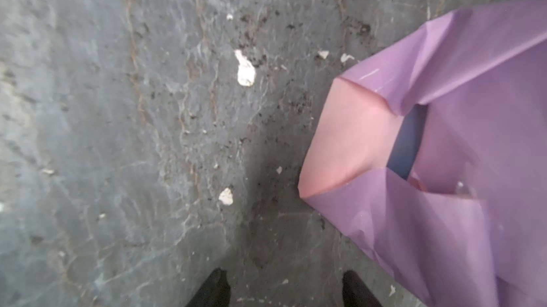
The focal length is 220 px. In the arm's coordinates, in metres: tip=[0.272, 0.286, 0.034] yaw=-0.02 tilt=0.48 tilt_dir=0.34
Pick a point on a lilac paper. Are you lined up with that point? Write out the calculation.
Lilac paper: pixel (506, 258)
Spot straight below the gripper: (262, 243)
Offset right in the image ≈ 0.065 m
Offset up in the image ≈ 0.020 m (measured parallel to the ground, though from here the point appears below the landing spot)
Image right, in the arm's axes = (cos(yaw), sin(yaw)) = (cos(-0.02), sin(-0.02)) = (1.000, -0.020)
Image up, in the arm's axes = (-sin(yaw), cos(yaw)) = (0.020, 1.000)
Move = offset right × image right + offset up × image up = 0.065 × (1.000, -0.020) + 0.020 × (0.020, 1.000) = (0.065, 0.019) m
New position = tip + move = (0.272, 0.286) + (0.065, 0.019) = (0.337, 0.305) m
Length of the move = √(0.065² + 0.019²) = 0.068 m
Lined up (within 0.02 m)? 0.068 ≥ 0.02, so no
